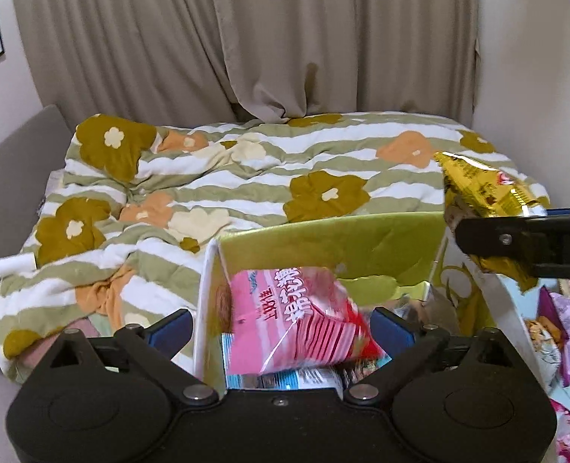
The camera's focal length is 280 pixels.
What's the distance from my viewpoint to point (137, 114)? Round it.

roughly 112 cm

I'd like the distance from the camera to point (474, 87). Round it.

roughly 108 cm

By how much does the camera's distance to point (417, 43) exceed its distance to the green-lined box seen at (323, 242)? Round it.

roughly 71 cm

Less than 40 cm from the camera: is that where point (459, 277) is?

yep

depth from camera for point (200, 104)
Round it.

roughly 116 cm

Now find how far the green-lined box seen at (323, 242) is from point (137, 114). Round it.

roughly 126 cm

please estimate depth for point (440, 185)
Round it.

roughly 76 cm

